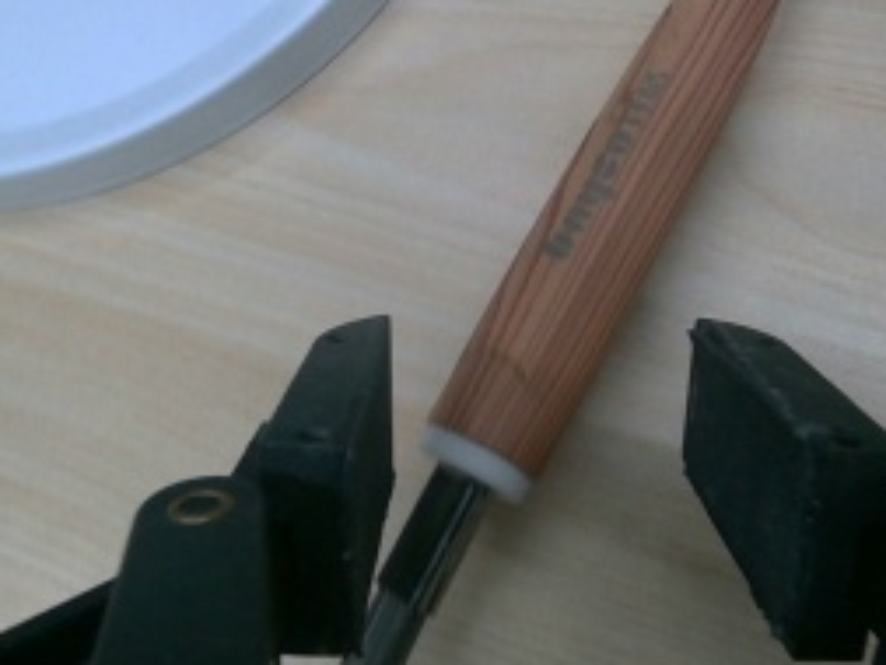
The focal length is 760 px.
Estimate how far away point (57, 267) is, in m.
0.162
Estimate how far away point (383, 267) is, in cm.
14.7
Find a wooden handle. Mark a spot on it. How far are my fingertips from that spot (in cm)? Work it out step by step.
Where the fingertips would meet: at (535, 372), depth ≈ 11.2 cm
Wooden handle: at (534, 348), depth ≈ 11.7 cm
Ahead = object depth - fingertip depth = 11.7 - 11.2 = 0.5 cm
Right of the fingertips ≈ 0.0 cm
Down from the fingertips ≈ -0.3 cm
Straight-line distance = sqrt(ahead^2 + right^2 + down^2) = sqrt(0.5^2 + 0.0^2 + (-0.3)^2) = 0.6 cm
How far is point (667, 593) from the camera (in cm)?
12.1
